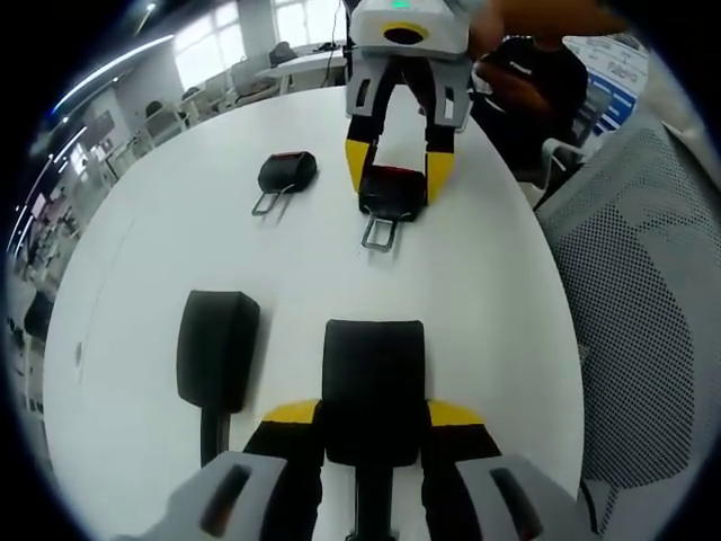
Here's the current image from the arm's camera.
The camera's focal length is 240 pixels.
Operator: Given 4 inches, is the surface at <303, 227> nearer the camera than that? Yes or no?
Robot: no
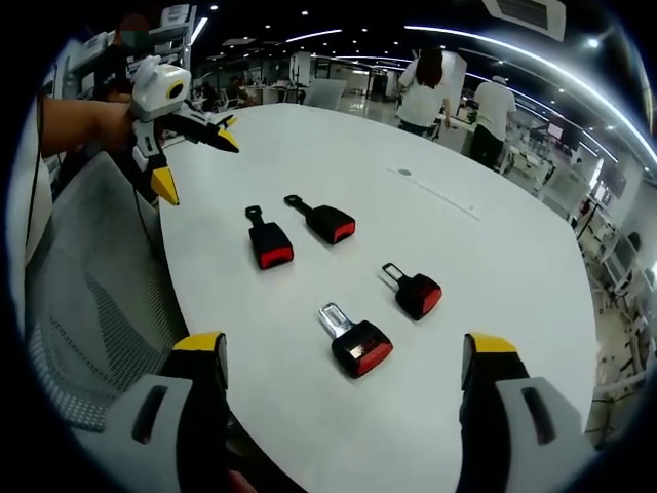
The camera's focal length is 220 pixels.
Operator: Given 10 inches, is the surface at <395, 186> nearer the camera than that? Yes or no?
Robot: no
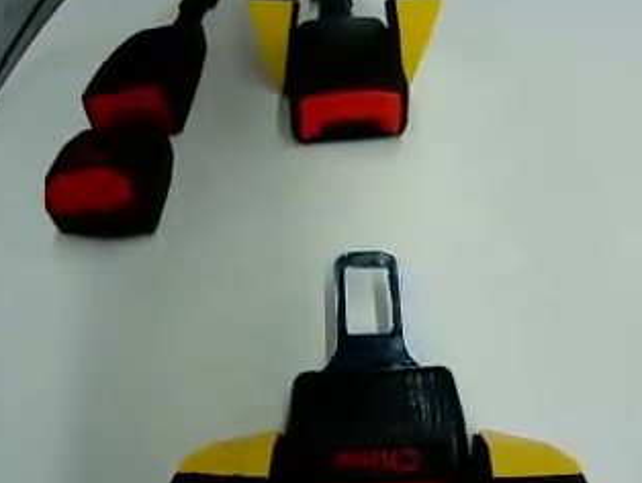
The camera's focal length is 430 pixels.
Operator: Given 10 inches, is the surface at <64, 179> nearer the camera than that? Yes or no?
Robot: yes
